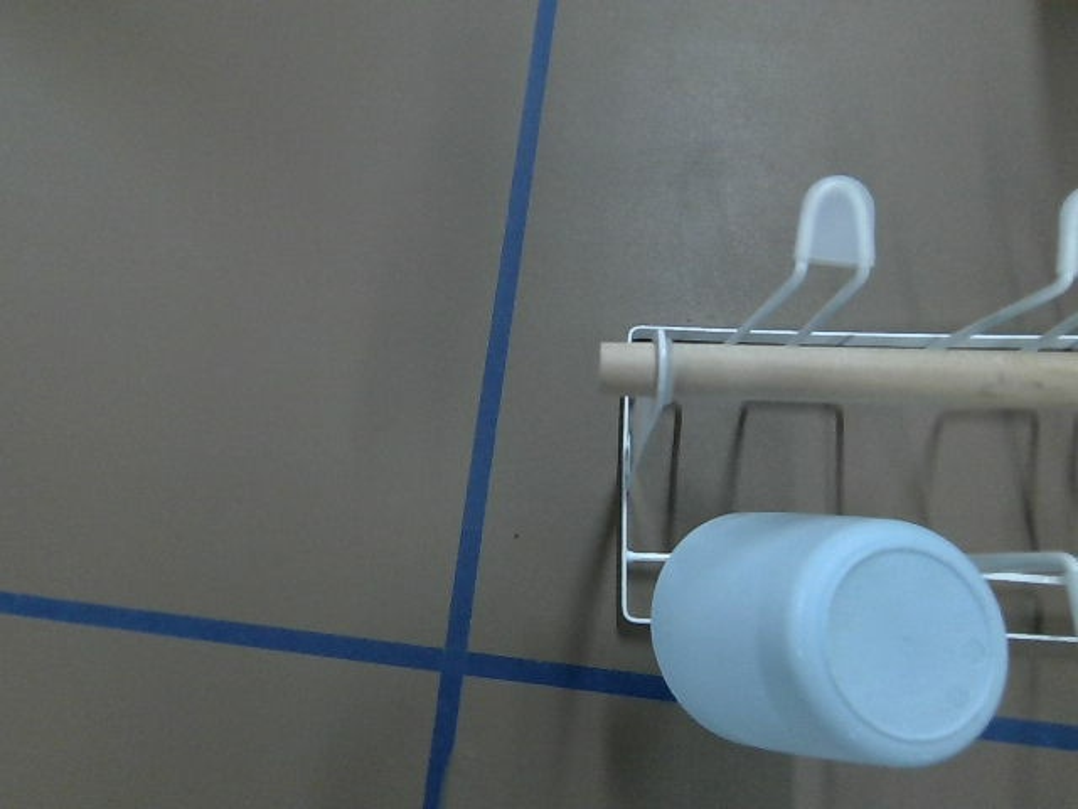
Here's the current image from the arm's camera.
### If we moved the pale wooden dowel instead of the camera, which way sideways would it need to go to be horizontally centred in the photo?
left

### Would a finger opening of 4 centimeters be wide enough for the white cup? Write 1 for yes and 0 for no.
0

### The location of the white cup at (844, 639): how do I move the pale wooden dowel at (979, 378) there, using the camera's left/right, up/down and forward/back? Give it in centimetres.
left: 3.0; down: 6.1; forward: 0.3

